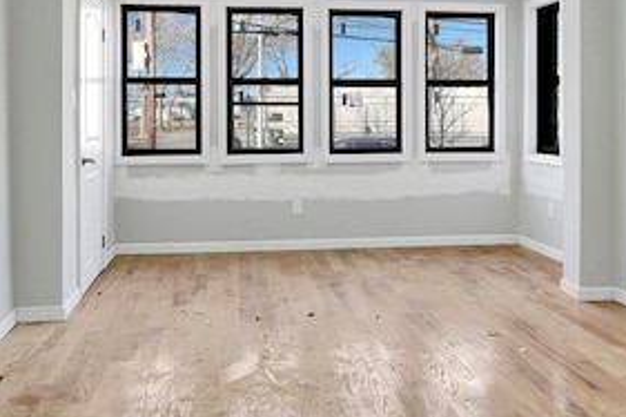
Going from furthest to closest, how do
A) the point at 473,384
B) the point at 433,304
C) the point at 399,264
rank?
1. the point at 399,264
2. the point at 433,304
3. the point at 473,384

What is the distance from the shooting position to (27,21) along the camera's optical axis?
4.04 metres

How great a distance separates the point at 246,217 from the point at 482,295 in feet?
7.50

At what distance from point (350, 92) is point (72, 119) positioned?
2680 mm

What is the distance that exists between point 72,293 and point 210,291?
865 millimetres

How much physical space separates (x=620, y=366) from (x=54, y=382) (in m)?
2.51

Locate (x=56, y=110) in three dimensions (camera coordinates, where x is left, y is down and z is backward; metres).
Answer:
(1.41, -0.55, -4.12)

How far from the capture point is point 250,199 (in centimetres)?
629

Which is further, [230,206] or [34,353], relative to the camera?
[230,206]

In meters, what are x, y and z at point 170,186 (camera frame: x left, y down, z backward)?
(1.17, -0.20, -6.19)

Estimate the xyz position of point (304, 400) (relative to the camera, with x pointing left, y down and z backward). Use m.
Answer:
(0.03, 0.76, -3.12)

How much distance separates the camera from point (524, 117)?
634cm

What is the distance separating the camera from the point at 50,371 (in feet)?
11.5

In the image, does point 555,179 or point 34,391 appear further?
point 555,179

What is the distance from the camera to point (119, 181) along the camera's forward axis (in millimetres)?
6130

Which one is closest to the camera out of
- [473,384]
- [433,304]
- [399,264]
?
[473,384]

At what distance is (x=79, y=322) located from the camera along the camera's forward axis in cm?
428

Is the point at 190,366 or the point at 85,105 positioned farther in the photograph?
the point at 85,105

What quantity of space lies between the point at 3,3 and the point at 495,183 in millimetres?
4270

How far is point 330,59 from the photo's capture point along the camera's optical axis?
6292 millimetres

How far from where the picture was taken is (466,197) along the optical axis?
6502 mm

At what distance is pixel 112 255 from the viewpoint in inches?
239

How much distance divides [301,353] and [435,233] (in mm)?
3031
